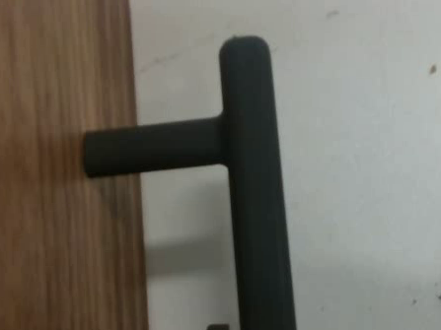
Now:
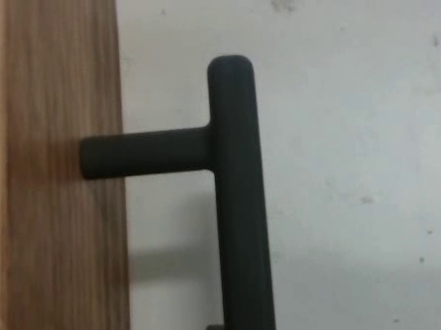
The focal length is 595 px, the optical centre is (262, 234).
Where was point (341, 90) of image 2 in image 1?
out of view
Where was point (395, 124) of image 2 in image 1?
out of view
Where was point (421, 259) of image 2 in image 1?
out of view
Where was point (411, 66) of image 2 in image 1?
out of view
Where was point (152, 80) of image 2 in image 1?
out of view
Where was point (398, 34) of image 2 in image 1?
out of view
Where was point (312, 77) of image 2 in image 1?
out of view
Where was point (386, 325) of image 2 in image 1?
out of view
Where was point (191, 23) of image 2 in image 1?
out of view
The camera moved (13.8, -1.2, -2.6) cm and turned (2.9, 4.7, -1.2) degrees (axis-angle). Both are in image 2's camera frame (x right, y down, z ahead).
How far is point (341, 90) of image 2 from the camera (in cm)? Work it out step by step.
Same point in image 1: out of view, so can't triangulate
Depth ≈ 26.6 cm
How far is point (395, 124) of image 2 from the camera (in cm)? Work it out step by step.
Same point in image 1: out of view, so can't triangulate
Depth ≈ 26.1 cm
